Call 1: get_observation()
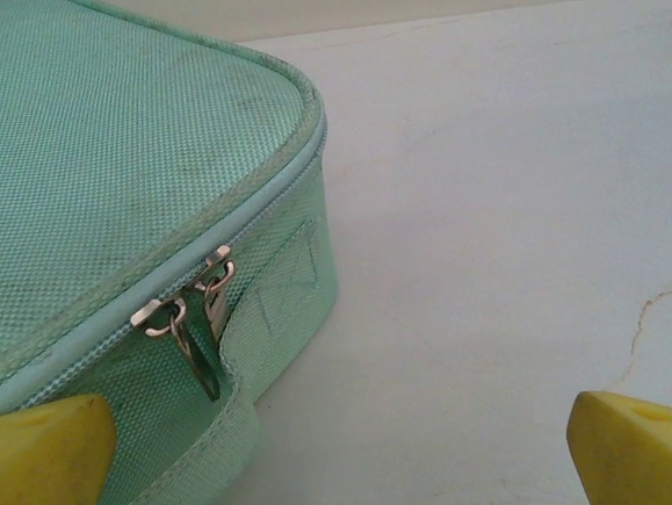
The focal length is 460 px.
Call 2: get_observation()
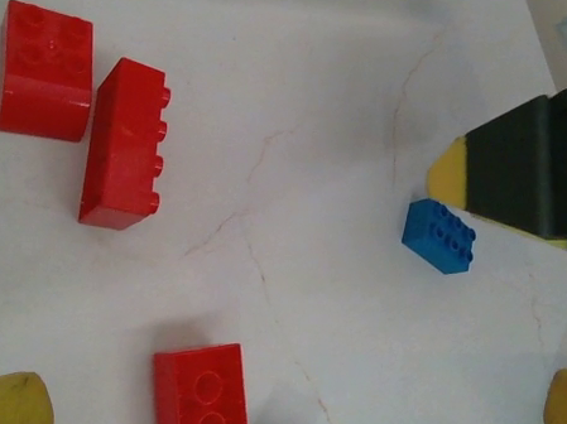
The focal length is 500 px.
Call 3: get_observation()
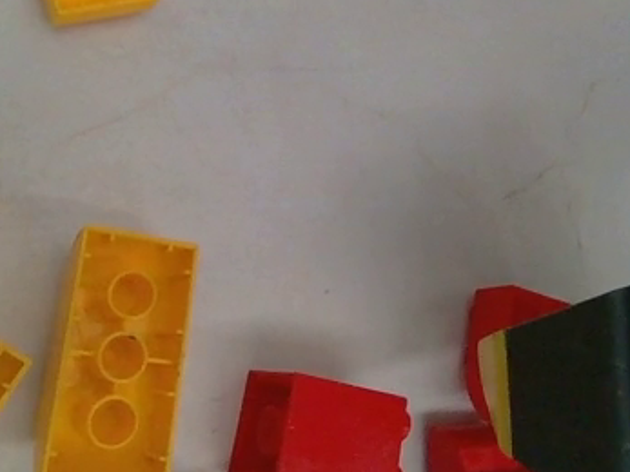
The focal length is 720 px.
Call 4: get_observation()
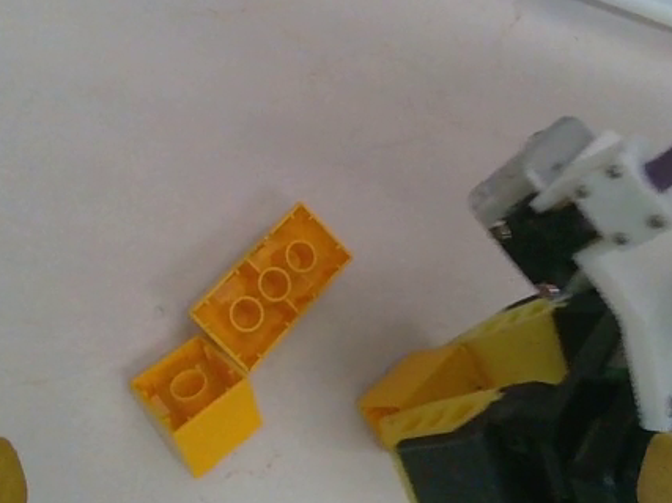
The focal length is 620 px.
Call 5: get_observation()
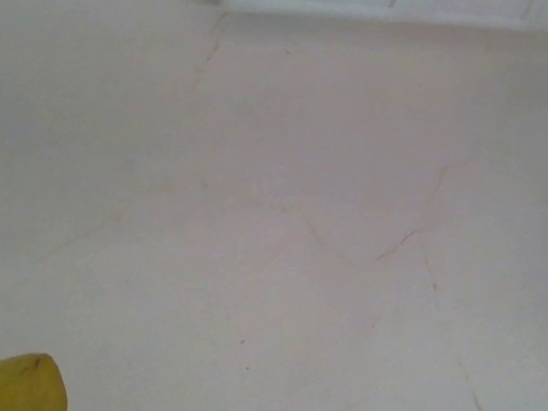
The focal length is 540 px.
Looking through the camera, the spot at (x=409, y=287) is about 311mm away.
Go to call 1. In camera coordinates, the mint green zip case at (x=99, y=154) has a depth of 126mm.
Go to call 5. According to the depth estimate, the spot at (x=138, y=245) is 252mm from the camera.
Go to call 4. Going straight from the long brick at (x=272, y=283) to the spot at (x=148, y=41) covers 116mm.
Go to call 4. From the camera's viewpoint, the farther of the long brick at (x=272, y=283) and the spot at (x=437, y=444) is the long brick at (x=272, y=283).
